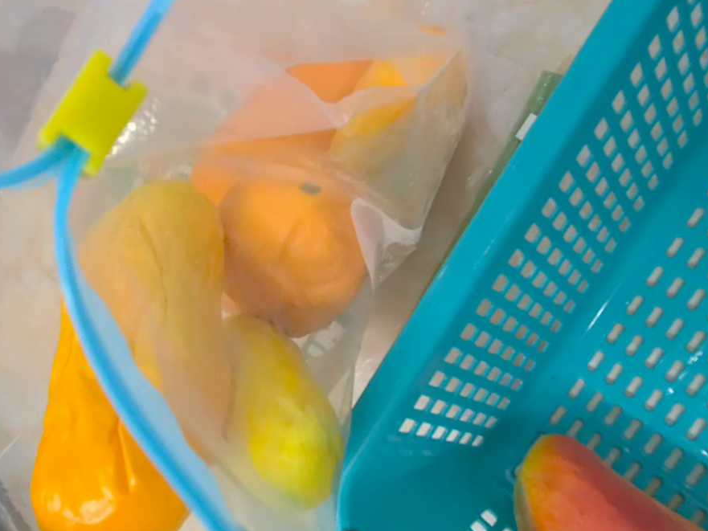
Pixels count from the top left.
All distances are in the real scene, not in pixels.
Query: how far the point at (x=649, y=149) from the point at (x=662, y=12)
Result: 5.7 cm
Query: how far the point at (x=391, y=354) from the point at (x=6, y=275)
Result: 46.1 cm
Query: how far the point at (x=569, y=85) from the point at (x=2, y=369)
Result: 51.2 cm
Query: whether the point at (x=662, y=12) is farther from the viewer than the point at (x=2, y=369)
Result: no
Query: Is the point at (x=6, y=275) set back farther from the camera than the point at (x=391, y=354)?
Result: yes
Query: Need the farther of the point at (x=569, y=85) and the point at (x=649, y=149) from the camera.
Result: the point at (x=649, y=149)
